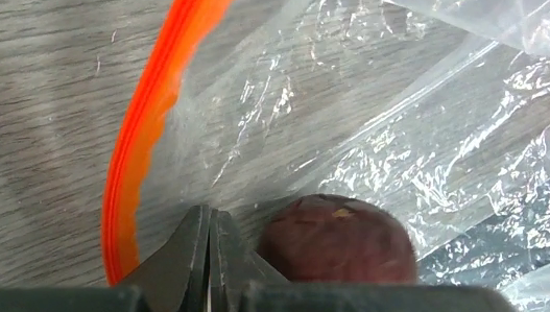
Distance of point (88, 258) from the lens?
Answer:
12.8 centimetres
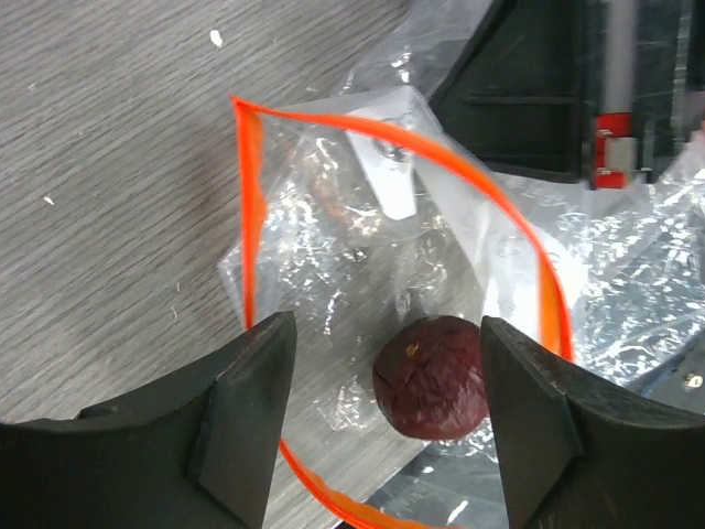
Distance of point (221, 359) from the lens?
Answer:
10.6 centimetres
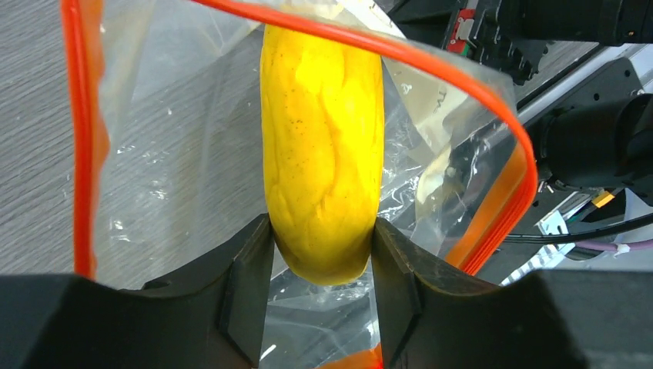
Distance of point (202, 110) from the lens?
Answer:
21.4 centimetres
